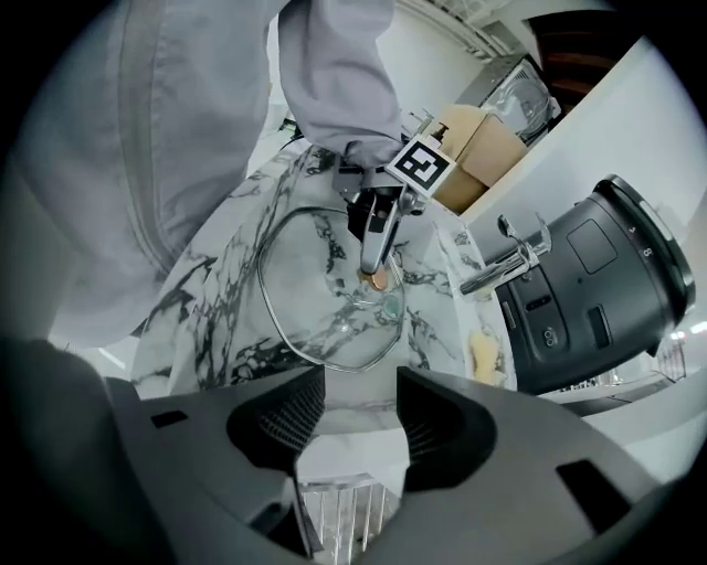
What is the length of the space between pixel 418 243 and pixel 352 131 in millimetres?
320

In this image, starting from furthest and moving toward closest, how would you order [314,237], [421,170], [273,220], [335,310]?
[314,237] → [335,310] → [273,220] → [421,170]

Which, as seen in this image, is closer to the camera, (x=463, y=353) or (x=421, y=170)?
(x=421, y=170)

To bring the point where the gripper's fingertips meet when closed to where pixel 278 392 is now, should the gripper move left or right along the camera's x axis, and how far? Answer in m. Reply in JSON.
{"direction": "left", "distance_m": 0.025}

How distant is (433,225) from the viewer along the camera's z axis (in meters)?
0.39

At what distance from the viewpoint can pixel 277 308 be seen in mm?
258

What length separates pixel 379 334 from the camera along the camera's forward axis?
0.33m

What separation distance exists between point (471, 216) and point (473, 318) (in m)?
0.62

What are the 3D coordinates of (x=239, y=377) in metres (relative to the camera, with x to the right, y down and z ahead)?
(-0.168, 0.130, 0.187)

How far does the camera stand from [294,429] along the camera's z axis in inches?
2.40

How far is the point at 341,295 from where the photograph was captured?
12.91 inches

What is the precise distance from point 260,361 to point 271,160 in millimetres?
281

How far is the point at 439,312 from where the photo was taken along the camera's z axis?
0.986ft

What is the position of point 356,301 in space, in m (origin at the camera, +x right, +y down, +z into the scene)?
(-0.005, 0.033, 0.336)

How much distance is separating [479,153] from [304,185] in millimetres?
703

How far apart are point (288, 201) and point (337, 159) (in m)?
0.11

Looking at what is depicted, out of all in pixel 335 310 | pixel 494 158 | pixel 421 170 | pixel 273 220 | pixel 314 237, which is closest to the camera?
pixel 421 170

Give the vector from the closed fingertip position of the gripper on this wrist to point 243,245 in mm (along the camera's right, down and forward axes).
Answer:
(-106, -92, 35)

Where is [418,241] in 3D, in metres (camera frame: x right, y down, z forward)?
(0.160, -0.120, 0.426)

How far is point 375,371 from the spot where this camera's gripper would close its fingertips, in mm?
212

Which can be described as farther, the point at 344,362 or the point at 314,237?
the point at 314,237

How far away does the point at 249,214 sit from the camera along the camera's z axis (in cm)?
12.8

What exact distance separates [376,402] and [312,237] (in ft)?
1.17

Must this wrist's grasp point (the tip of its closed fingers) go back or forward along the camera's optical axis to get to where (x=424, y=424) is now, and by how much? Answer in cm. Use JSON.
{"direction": "back", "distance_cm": 4.2}

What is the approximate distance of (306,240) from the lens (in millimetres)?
346

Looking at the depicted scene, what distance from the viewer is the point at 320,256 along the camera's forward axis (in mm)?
345

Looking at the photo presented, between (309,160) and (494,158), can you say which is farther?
(494,158)
